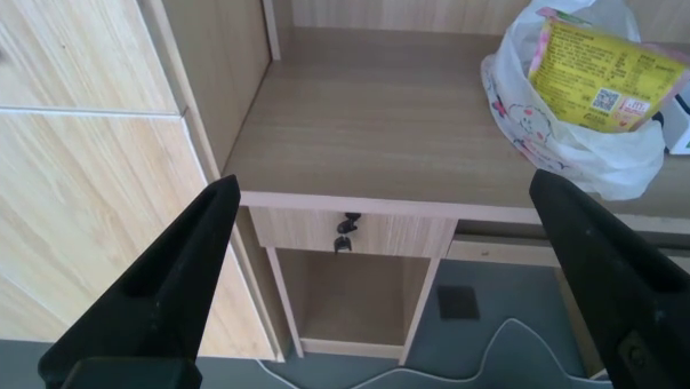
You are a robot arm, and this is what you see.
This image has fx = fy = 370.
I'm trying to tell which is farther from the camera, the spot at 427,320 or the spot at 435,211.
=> spot at 427,320
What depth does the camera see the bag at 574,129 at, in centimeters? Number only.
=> 42.0
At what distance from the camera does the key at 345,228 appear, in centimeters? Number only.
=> 48.6
